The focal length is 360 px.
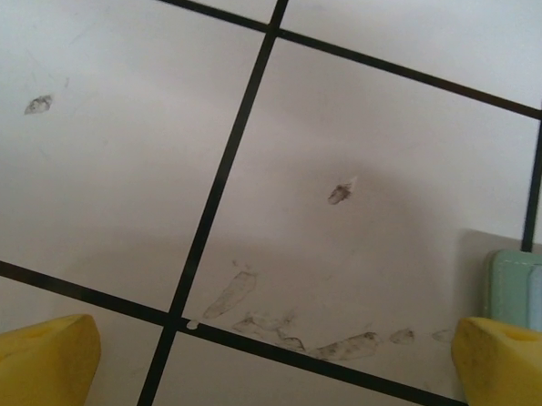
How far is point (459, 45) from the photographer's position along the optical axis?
12.8cm

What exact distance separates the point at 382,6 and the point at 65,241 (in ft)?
0.43

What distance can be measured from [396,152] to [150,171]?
0.260 ft

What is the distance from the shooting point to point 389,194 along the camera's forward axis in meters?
0.12

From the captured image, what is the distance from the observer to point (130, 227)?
10.8 cm

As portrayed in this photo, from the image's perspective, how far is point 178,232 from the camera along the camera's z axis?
10.8 cm

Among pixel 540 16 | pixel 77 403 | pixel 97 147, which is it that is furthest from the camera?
pixel 540 16

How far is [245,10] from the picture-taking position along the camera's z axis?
12.5 cm

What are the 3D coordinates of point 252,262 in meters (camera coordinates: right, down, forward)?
(-0.005, 0.018, 0.108)

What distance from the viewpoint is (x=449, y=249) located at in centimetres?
11.3

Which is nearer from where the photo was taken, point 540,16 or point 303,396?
point 303,396

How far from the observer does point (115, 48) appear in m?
0.12

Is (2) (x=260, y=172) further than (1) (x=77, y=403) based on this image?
Yes

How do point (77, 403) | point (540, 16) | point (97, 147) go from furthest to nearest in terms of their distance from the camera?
point (540, 16)
point (97, 147)
point (77, 403)

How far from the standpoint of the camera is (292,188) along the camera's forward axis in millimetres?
113

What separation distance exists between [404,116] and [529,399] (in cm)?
8.5

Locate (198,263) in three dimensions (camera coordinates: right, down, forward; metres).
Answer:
(-0.022, 0.018, 0.107)

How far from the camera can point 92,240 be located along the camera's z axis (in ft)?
0.35

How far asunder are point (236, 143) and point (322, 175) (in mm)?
29

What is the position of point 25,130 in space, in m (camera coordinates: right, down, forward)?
(-0.077, -0.023, 0.112)

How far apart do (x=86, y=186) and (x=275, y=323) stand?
0.07 metres

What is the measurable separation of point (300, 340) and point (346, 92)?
0.08 meters
